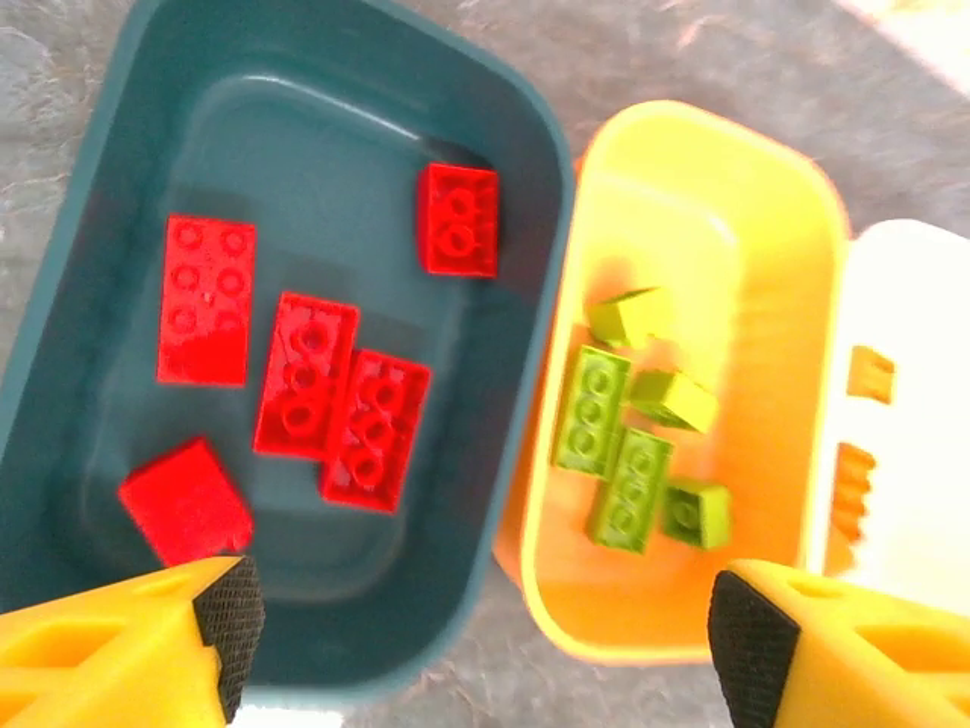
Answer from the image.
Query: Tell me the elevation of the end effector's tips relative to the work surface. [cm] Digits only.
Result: 18.6
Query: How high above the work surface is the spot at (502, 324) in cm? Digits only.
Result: 4.0
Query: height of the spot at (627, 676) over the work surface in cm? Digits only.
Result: 0.0
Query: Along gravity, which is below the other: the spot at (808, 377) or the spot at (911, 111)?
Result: spot at (911, 111)
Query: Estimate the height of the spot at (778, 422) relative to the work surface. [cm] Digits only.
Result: 4.4
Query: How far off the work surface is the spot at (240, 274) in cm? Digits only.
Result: 2.4
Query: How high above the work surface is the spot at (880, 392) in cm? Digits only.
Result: 2.2
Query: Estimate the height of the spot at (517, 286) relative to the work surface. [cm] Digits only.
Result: 4.5
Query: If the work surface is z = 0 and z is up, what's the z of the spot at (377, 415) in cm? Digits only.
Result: 2.5
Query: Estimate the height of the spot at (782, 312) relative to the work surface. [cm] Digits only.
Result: 3.8
